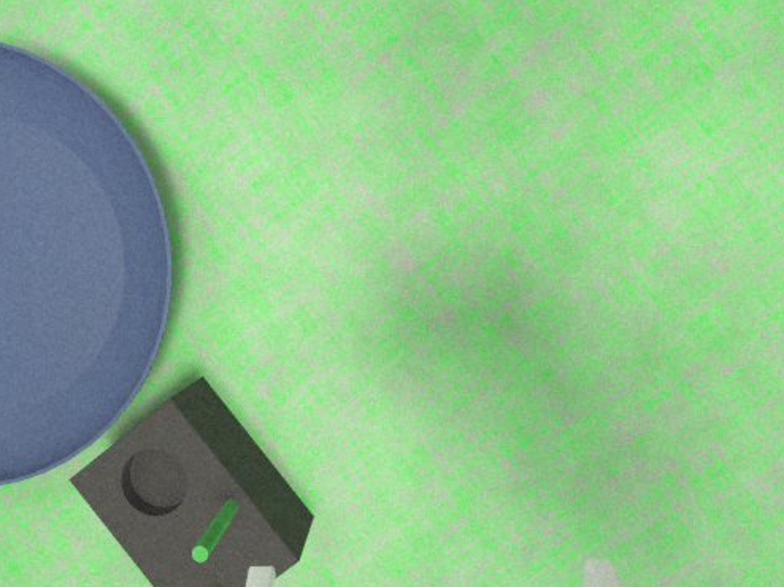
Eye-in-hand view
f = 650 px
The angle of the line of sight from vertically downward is 5 degrees.
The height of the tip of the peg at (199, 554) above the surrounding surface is 1.7 inches.
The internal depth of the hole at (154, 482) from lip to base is 0.4 inches.
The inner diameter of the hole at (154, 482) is 1.2 inches.
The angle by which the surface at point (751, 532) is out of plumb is 90 degrees.
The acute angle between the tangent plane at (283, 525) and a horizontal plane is 89 degrees.
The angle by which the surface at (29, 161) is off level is 0 degrees.
